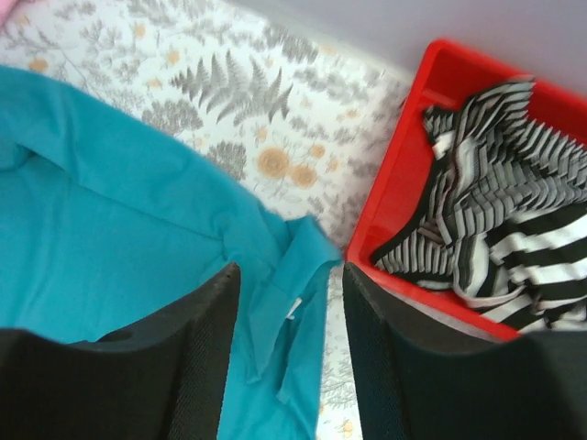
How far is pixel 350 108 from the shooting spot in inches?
18.55

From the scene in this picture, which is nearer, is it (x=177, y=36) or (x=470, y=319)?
(x=470, y=319)

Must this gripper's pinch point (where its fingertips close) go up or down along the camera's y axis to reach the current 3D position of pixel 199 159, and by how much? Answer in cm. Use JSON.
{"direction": "up", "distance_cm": 9.4}

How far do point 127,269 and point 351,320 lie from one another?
35.7 cm

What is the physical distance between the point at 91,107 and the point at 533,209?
522 mm

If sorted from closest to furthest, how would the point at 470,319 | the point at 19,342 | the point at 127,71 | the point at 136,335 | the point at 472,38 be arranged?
the point at 19,342 < the point at 136,335 < the point at 470,319 < the point at 472,38 < the point at 127,71

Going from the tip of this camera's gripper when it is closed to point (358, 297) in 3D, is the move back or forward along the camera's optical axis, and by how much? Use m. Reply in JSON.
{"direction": "back", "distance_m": 0.038}

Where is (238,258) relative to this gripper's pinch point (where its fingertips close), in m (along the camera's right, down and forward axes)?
(-0.061, 0.019, 0.256)

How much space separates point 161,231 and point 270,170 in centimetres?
14.9

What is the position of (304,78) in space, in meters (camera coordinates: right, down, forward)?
(0.015, -0.192, 0.473)

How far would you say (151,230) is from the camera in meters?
0.423

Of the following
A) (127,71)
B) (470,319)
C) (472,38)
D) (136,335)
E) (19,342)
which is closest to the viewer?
(19,342)

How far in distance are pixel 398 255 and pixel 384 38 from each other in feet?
0.923

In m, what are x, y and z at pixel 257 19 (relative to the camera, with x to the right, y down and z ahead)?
(-0.049, -0.277, 0.483)

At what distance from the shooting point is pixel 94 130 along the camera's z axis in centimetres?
42.7

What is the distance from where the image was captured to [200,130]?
45.0 cm

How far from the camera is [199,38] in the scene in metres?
0.472

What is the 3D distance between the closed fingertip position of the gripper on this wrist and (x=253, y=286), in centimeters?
25.9

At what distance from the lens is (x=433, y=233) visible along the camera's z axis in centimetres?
42.4

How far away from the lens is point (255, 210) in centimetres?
39.9

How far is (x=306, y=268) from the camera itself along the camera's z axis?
32.2cm

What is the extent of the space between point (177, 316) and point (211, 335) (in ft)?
0.043

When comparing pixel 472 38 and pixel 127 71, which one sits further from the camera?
pixel 127 71

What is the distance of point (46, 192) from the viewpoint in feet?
1.374

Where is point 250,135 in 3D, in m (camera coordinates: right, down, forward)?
(-0.054, -0.112, 0.454)

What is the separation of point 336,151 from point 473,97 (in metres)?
0.180

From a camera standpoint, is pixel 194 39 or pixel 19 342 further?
pixel 194 39
